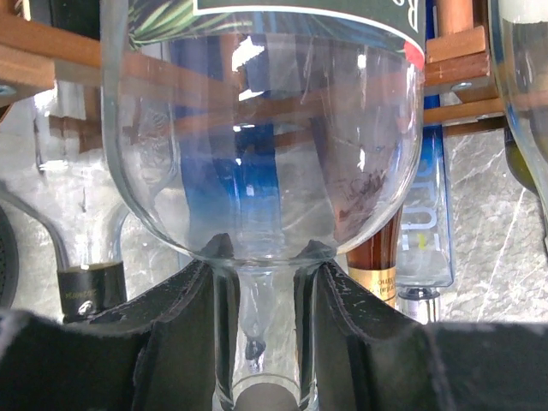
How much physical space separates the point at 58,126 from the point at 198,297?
105mm

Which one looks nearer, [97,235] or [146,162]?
[146,162]

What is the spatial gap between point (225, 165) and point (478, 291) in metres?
0.420

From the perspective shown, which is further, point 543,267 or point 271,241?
point 543,267

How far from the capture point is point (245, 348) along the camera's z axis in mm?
111

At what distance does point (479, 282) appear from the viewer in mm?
411

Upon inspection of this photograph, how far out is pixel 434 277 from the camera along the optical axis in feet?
0.942

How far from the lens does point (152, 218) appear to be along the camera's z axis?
0.325 ft

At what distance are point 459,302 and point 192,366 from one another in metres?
0.398

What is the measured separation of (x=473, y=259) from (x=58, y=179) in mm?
411

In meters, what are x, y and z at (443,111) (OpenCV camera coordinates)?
(0.107, -0.059, 0.228)

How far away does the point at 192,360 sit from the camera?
85 mm

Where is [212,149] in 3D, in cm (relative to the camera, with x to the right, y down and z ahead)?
(-1.4, -1.3, 8.6)

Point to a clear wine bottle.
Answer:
(266,128)

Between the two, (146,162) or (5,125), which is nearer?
(146,162)

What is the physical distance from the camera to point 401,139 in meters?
0.098

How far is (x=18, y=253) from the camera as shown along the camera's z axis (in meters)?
0.305

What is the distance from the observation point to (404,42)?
9.1 centimetres
